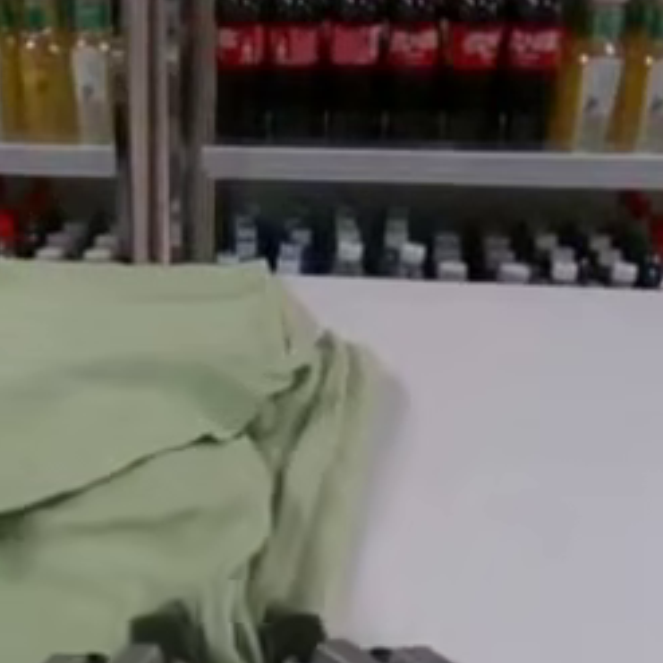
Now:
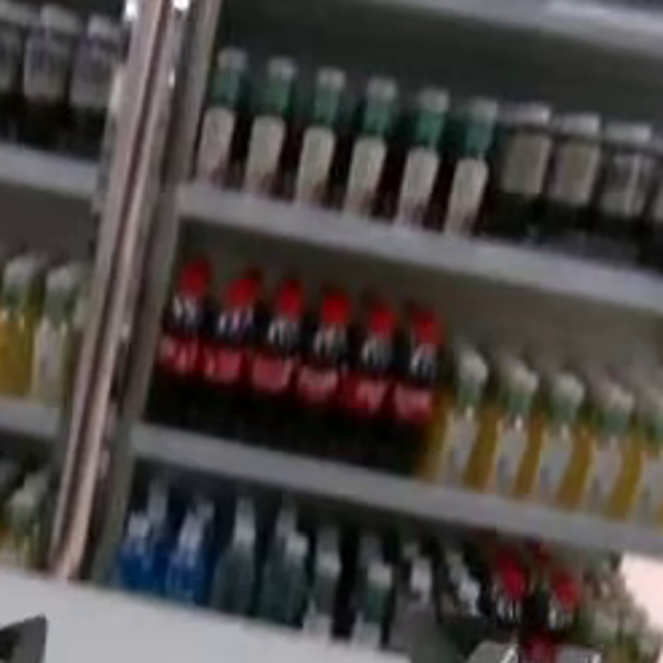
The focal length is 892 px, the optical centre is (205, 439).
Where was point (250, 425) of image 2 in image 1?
[339, 119]
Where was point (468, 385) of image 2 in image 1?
[605, 10]
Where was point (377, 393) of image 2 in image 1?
[489, 43]
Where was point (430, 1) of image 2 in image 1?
out of view
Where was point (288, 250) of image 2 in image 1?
out of view
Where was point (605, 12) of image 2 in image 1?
out of view
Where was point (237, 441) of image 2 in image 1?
[327, 141]
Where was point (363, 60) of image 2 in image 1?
out of view
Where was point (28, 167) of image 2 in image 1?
out of view
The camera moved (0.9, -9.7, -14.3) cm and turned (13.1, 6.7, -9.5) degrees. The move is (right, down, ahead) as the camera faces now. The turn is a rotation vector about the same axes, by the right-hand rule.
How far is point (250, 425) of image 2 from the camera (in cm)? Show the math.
Match in image 1: (339, 119)
Lens distortion: small
Corrected for the turn = (339, 119) rotated by (-13.1, -6.7, 9.5) degrees = (261, 353)
Parallax in y = 353 - 425 = -72 px
Pixels from centre = 353 - 439 = -86 px
Depth = (focal length × move down - pixels from centre × move ahead) / parallax = (892 × (-9.7) - (-86) × (-14.3)) / (-72) = (-8652.4 - 1229.8) / (-72) = -9882.2 / (-72) = 137.3 cm
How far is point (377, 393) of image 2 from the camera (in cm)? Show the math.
Match in image 1: (489, 43)
Lens distortion: small
Corrected for the turn = (489, 43) rotated by (-13.1, -6.7, 9.5) degrees = (403, 314)
Parallax in y = 314 - 393 = -79 px
Pixels from centre = 314 - 439 = -125 px
Depth = (focal length × move down - pixels from centre × move ahead) / parallax = (892 × (-9.7) - (-125) × (-14.3)) / (-79) = (-8652.4 - 1787.5) / (-79) = -10439.9 / (-79) = 132.2 cm
